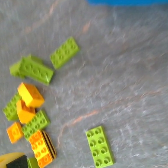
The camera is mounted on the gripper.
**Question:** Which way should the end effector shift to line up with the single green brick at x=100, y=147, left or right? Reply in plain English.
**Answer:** Left for the single green brick at x=100, y=147.

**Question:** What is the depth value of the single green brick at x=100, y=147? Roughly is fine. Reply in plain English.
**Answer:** It's roughly 0.28 metres from the lens.

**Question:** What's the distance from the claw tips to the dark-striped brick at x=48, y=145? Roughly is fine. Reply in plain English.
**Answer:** It's 0.25 metres.

